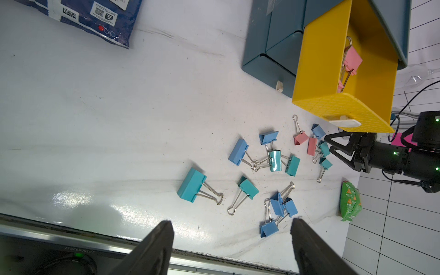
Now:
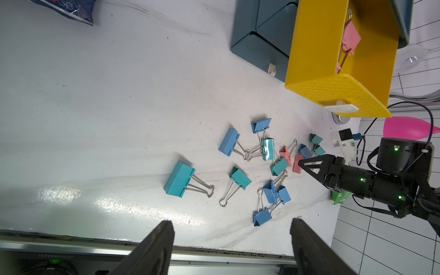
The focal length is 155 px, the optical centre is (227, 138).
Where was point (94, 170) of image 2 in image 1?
[118, 172]
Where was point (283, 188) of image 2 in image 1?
[290, 200]
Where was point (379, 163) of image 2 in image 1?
moved
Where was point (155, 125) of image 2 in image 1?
[173, 133]
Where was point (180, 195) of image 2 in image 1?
[192, 200]
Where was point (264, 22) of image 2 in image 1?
[273, 46]
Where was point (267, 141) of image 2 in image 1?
[274, 152]
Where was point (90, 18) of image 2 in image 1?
[127, 43]
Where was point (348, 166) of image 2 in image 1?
moved
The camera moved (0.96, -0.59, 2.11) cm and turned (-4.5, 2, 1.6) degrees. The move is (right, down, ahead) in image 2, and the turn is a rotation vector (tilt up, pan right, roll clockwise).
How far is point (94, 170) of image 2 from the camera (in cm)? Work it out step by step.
Match in image 1: (118, 172)
Lens distortion: small
With the camera's turn undone = (118, 172) rotated by (4.5, -2, -1.6) degrees = (112, 163)
Disparity in x = 112 - 94 = 18 px
Pixels from centre = 112 - 227 = -115 px
Depth = (focal length * move right - pixels from centre * move ahead) / disparity = (155 * 0.96 - (-115) * 2.11) / 18 = (148.8 - (-242.65)) / 18 = 391.45 / 18 = 21.7 cm
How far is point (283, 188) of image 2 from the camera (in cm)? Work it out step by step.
Match in image 1: (290, 200)
Lens distortion: small
With the camera's turn undone = (290, 200) rotated by (4.5, -2, -1.6) degrees = (284, 184)
Disparity in y = 184 - 188 = -4 px, too small to triangulate
Depth by eye ≈ 42.9 cm
